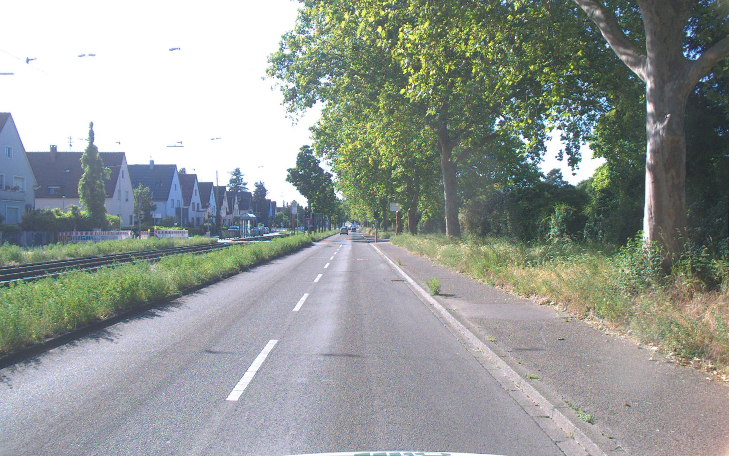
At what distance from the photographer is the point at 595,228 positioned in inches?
1088

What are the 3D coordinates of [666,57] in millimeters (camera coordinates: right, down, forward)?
(4404, -2363, 9133)

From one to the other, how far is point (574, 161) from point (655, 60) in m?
15.7

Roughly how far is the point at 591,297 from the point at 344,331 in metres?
3.94

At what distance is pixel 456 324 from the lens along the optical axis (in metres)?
10.2

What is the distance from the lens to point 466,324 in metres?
9.67

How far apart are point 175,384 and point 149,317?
5.10 meters

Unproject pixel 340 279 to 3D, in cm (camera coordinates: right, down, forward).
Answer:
(-93, 162, 1899)

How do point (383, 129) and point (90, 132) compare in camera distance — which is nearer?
point (383, 129)

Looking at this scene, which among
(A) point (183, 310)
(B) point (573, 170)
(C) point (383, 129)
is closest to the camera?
(A) point (183, 310)

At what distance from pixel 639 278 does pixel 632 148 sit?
2173 centimetres

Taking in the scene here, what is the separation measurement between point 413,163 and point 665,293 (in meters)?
33.8

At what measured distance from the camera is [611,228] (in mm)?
24576

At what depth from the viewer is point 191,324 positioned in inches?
396

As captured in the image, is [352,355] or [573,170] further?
[573,170]

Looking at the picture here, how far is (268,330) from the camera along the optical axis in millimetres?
9472

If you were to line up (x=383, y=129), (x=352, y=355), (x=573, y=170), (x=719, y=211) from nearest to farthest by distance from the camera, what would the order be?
(x=352, y=355)
(x=719, y=211)
(x=573, y=170)
(x=383, y=129)

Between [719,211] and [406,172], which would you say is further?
[406,172]

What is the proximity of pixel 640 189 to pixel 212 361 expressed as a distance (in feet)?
73.9

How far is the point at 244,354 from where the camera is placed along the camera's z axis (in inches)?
304

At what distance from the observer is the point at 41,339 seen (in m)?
7.72

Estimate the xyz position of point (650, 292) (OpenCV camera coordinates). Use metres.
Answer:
(3.99, 0.93, 8.74)

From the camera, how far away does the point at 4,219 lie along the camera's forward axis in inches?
1676
